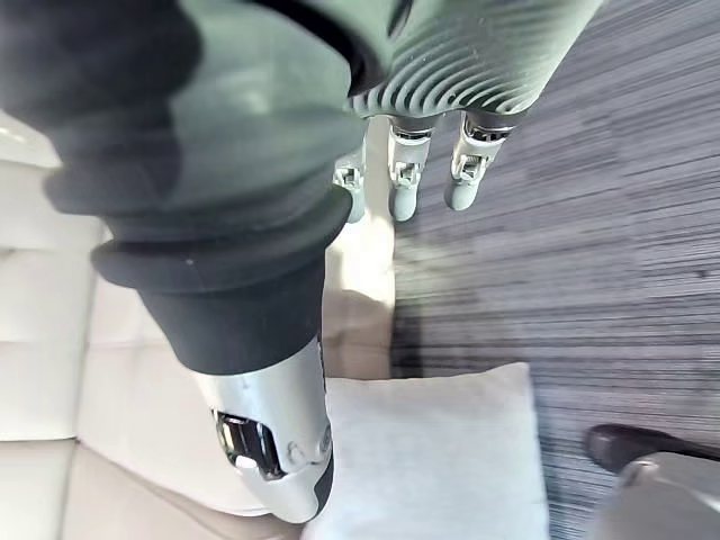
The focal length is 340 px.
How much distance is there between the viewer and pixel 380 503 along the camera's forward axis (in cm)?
35.2

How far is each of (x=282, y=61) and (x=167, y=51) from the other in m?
0.013

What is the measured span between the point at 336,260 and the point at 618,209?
0.440m

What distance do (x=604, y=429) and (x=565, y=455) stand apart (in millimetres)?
66

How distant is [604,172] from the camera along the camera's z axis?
0.534 m

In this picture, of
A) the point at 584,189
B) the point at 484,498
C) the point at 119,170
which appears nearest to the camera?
the point at 119,170

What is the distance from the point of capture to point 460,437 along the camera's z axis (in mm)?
424

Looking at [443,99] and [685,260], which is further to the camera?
[685,260]

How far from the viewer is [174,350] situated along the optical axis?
6.8cm

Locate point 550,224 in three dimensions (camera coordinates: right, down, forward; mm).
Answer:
(335, -99, 570)

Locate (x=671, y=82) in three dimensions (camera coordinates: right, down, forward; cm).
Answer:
(48.3, -30.3, 50.1)

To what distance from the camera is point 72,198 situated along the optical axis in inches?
2.02

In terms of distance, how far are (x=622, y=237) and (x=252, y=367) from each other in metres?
0.617

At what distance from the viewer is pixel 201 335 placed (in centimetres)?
6.3

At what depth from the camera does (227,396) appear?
0.068m

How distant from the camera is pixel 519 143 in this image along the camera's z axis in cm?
63.2

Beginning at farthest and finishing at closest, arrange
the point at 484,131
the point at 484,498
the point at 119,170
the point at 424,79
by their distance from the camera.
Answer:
1. the point at 484,498
2. the point at 484,131
3. the point at 424,79
4. the point at 119,170

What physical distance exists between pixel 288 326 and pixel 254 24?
0.047 meters

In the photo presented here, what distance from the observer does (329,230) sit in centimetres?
6.7

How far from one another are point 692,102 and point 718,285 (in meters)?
0.268

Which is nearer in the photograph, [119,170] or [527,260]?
[119,170]

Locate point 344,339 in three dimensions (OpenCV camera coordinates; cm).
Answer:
(-1.0, 9.2, 55.8)

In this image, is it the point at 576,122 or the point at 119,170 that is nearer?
the point at 119,170
